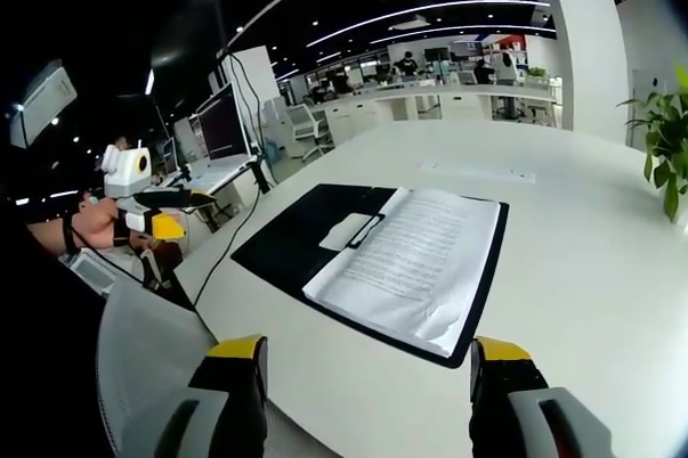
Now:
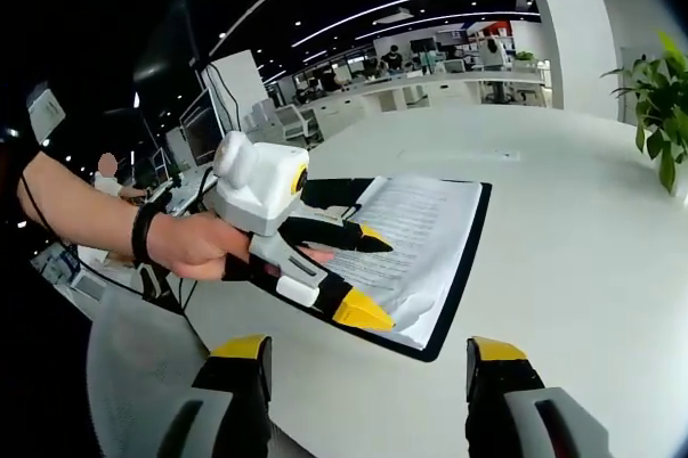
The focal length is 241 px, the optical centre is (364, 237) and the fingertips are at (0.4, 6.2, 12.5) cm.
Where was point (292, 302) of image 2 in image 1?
[316, 306]
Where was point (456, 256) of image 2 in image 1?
[478, 272]
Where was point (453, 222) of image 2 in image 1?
[474, 239]
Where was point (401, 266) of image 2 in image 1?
[427, 278]
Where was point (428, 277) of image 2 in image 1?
[454, 290]
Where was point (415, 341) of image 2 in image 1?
[443, 349]
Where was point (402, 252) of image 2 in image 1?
[428, 265]
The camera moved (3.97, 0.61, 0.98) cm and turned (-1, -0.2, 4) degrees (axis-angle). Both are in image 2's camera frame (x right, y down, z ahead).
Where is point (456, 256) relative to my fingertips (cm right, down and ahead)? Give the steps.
In image 1: (478, 272)
Lens distortion: too large to triangulate
Depth ≈ 27.1 cm
Right of the camera ≈ 11.0 cm
Down from the camera ≈ 2.3 cm
From the fingertips = (right, down, depth) − fingertips = (11.0, 2.3, 27.1) − (0.4, 6.2, 12.5) = (10.6, -3.9, 14.6) cm
Between the fingers? no
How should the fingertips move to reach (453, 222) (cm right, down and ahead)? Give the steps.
In image 1: (474, 239)
Lens distortion: too large to triangulate
Depth ≈ 32.2 cm
Right of the camera ≈ 12.5 cm
Down from the camera ≈ -2.1 cm
From the fingertips = (right, down, depth) − fingertips = (12.5, -2.1, 32.2) − (0.4, 6.2, 12.5) = (12.1, -8.3, 19.7) cm
Between the fingers? no
